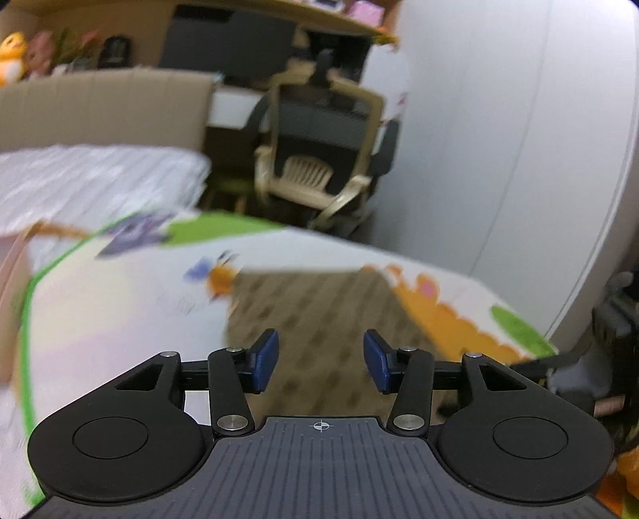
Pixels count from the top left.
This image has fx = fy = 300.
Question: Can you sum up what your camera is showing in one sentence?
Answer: A dark two-fingered gripper with blue tips points towards a brown patterned cloth-like item on a white surface with colourful prints, with a bed, an office chair and a desk in the background.

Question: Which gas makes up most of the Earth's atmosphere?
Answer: Nitrogen

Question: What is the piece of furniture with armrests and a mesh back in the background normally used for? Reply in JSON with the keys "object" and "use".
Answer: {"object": "office chair", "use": "sitting on, usually at a desk"}

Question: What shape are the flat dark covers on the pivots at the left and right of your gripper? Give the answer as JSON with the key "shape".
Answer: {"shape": "round"}

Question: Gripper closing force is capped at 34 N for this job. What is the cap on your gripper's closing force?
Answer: 34 N

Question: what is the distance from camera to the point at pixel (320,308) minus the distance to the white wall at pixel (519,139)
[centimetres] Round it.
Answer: -51 centimetres

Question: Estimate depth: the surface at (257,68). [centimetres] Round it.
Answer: 129 centimetres

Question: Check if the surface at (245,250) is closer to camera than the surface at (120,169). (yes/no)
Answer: Yes

